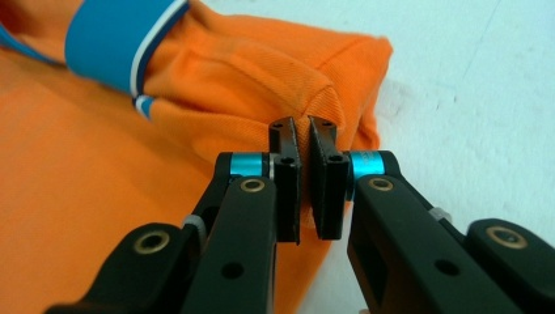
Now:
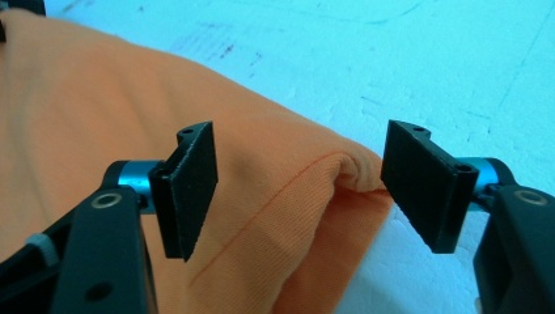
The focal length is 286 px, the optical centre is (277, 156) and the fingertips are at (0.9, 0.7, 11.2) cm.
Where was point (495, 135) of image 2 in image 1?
[460, 103]
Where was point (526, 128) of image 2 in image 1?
[486, 97]
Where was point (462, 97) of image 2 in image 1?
[431, 69]
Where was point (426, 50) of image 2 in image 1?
[396, 25]
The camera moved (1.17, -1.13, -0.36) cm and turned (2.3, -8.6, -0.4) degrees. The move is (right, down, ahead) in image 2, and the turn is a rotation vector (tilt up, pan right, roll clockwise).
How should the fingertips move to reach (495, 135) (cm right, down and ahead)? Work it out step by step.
In image 1: (460, 103)
Lens distortion: small
With the camera's turn undone = (460, 103) rotated by (-2.3, 8.6, 0.4) degrees = (526, 111)
Parallax in x = 526 - 495 = 31 px
Pixels from centre = 526 - 277 = 249 px
Depth = (focal length * move right - pixels from centre * move ahead) / parallax = (286 * 1.17 - 249 * (-0.36)) / 31 = (334.62 - (-89.64)) / 31 = 424.26 / 31 = 13.7 cm
Right of the camera: about 10.6 cm
Down from the camera: about -1.0 cm
Offset = (right, down, depth) - fingertips = (10.6, -1.0, 13.7) - (0.9, 0.7, 11.2) = (9.7, -1.7, 2.5) cm
Would the fingertips close on that exact spot? no
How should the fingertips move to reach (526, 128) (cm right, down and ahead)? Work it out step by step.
In image 1: (486, 97)
Lens distortion: small
With the camera's turn undone = (486, 97) rotated by (-2.3, 8.6, 0.4) degrees = (559, 104)
Parallax in x = 559 - 526 = 33 px
Pixels from centre = 559 - 277 = 282 px
Depth = (focal length * move right - pixels from centre * move ahead) / parallax = (286 * 1.17 - 282 * (-0.36)) / 33 = (334.62 - (-101.52)) / 33 = 436.14 / 33 = 13.2 cm
Right of the camera: about 11.7 cm
Down from the camera: about -1.3 cm
Offset = (right, down, depth) - fingertips = (11.7, -1.3, 13.2) - (0.9, 0.7, 11.2) = (10.8, -2.0, 2.0) cm
Would the fingertips close on that exact spot? no
